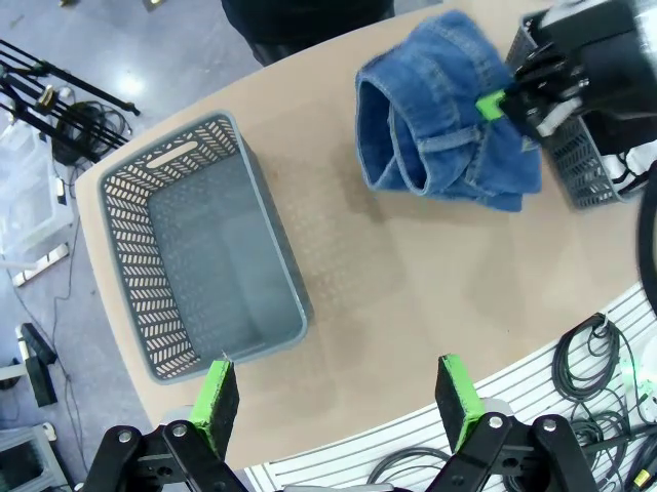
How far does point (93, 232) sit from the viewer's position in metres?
0.578

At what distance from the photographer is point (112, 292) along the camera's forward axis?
0.565m

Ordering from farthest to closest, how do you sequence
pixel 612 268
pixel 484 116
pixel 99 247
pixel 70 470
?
pixel 70 470 → pixel 99 247 → pixel 612 268 → pixel 484 116

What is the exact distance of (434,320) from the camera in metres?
0.512

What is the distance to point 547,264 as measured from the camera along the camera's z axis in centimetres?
49.9

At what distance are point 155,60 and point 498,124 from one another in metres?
1.836

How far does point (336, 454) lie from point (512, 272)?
0.468 meters

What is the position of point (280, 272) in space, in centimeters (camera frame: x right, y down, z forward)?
(-6.8, 3.5, 53.8)

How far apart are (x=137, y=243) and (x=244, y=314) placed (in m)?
0.195

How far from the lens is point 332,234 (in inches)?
21.13

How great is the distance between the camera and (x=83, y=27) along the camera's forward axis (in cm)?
168.1

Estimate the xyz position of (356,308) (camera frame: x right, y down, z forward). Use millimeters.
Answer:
(42, 86, 525)

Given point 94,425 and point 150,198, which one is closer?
point 150,198

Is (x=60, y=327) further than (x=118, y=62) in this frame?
No

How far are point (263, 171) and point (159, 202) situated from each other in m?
0.183

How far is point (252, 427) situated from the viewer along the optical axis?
0.527m

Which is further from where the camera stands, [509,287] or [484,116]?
[509,287]

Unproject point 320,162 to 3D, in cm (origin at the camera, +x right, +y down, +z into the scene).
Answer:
(-0.9, -12.9, 54.7)

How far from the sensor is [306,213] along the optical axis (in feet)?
1.782

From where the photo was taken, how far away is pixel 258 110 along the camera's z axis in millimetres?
565

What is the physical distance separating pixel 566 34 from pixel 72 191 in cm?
199.9

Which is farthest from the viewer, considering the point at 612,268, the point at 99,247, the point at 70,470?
the point at 70,470

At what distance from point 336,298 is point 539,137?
372 millimetres
